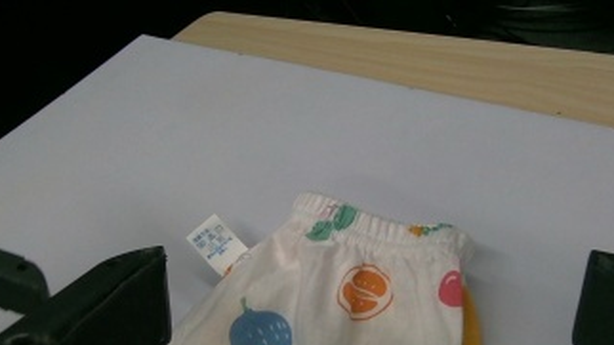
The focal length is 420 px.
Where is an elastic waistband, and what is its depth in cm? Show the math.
Pixel: (336, 222)
Opposite edges: (294, 211), (469, 252)
Size in the image = √((469 - 294)² + (252 - 211)²) = 180 px
Actual size ≈ 8.7 cm
Depth = focal length · actual size / size in the image = 420 · 8.7 / 180 = 20.3 cm
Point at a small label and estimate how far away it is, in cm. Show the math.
Pixel: (212, 239)
Opposite edges: (200, 227), (235, 262)
Size in the image = √((235 - 200)² + (262 - 227)²) = 49 px
Actual size ≈ 2.8 cm
Depth = focal length · actual size / size in the image = 420 · 2.8 / 49 = 24.0 cm
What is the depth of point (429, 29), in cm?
143.2
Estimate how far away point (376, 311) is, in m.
0.181
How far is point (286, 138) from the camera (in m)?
0.306
